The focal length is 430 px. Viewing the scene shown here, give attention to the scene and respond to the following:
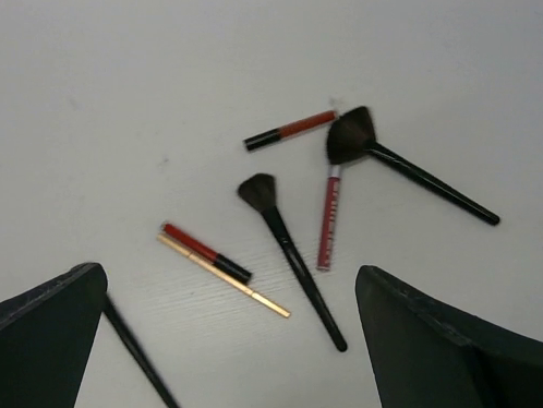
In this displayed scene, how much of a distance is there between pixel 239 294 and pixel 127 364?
0.411 feet

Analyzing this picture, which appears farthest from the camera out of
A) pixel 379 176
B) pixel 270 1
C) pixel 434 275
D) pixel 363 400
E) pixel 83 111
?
pixel 270 1

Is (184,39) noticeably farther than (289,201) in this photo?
Yes

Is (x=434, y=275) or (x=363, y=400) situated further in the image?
(x=434, y=275)

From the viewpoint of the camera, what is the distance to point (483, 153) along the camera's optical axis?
1.454 feet

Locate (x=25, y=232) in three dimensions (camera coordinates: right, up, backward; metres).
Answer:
(-0.259, -0.030, -0.430)

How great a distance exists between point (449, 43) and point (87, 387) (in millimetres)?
518

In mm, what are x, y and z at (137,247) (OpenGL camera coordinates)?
(-135, -44, -422)

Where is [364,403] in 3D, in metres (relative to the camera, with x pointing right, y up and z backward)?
(0.083, -0.177, -0.374)

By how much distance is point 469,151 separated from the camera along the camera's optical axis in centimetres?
44.4

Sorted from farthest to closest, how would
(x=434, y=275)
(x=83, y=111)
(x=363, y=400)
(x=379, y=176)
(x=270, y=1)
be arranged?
(x=270, y=1)
(x=83, y=111)
(x=379, y=176)
(x=434, y=275)
(x=363, y=400)

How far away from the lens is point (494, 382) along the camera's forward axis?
0.069m

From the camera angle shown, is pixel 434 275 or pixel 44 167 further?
pixel 44 167

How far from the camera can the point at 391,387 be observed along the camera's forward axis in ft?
0.377

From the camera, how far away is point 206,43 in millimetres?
494

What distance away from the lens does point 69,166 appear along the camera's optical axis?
0.452 meters

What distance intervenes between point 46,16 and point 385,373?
22.53 inches

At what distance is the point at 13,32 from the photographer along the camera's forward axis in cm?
50.8

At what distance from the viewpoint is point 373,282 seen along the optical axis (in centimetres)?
13.2

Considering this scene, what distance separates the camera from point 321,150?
0.449 meters

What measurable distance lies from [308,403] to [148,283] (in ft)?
0.614

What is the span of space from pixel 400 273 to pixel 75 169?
13.86 inches

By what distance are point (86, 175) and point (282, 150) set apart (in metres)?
0.212
